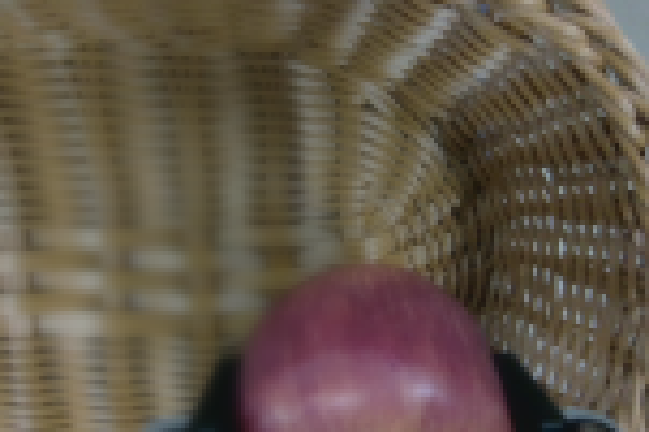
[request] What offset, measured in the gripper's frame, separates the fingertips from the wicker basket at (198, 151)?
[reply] left 2.3 in; up 2.8 in; forward 1.2 in
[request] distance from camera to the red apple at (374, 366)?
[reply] 4.6 in
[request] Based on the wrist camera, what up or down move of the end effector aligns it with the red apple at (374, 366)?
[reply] up 0.9 in
